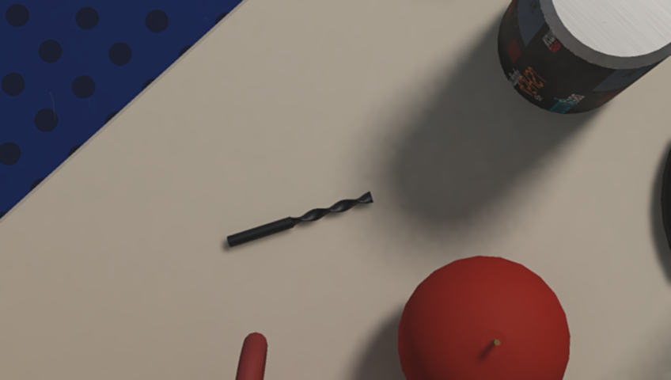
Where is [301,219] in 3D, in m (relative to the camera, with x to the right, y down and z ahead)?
(-0.015, 0.014, 0.650)

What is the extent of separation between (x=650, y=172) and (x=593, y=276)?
2.21 inches

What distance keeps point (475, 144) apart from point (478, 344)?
116mm

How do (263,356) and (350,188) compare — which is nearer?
(263,356)

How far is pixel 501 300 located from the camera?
58.8cm

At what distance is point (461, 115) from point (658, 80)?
0.095 metres

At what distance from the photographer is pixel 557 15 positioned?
543 mm

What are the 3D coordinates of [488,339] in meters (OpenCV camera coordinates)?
(0.063, 0.062, 0.583)

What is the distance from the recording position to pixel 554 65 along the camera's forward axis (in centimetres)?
57.9

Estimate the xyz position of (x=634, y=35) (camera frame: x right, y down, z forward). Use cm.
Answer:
(11.5, -6.0, 54.3)

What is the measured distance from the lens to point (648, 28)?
54.4 centimetres

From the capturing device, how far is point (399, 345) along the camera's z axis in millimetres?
610

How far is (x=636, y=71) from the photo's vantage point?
1.824 feet

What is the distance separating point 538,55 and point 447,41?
86 millimetres

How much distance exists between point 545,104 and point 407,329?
4.97 inches

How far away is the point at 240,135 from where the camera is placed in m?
0.659

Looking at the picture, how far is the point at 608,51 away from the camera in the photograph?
0.542m

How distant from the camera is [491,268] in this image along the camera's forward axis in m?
0.600

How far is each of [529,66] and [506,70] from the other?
4.5cm

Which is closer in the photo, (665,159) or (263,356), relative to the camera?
(263,356)
